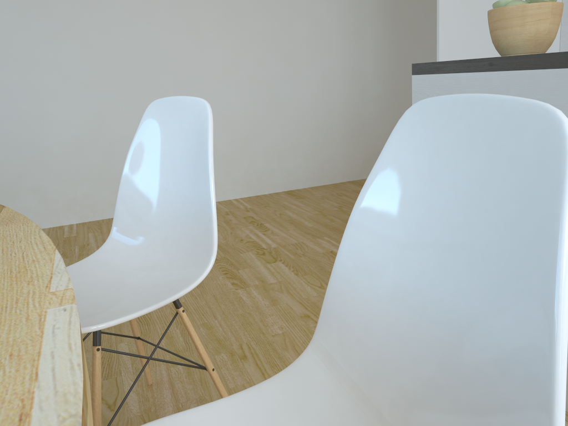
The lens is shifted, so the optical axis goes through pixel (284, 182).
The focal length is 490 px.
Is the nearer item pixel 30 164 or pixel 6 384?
pixel 6 384

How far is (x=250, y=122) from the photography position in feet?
12.8

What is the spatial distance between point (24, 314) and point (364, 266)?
430 mm

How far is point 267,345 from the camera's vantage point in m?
1.76

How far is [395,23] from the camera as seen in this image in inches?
166

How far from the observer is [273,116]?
3.95 meters

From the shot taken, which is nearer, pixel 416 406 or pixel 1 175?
pixel 416 406

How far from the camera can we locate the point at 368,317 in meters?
0.69

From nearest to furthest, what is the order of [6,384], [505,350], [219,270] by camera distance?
[6,384]
[505,350]
[219,270]

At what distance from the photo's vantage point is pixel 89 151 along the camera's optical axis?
3472 mm

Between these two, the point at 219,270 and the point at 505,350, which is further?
the point at 219,270

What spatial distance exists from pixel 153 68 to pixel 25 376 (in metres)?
3.40

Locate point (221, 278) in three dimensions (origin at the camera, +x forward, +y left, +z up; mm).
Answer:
(2372, 301, -467)

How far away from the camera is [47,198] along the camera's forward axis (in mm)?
3421

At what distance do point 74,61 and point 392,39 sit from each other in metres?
2.56

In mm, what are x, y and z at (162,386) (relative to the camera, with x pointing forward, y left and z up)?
(1553, 383, -648)

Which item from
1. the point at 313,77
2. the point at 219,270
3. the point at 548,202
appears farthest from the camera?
the point at 313,77

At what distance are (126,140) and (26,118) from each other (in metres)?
0.65

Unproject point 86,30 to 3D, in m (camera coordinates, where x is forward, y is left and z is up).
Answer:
(3.33, 1.34, 1.03)

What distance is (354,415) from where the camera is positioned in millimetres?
668

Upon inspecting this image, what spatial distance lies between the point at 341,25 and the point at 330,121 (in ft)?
2.58

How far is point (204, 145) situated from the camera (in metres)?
1.22

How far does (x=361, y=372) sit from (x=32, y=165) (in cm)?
325
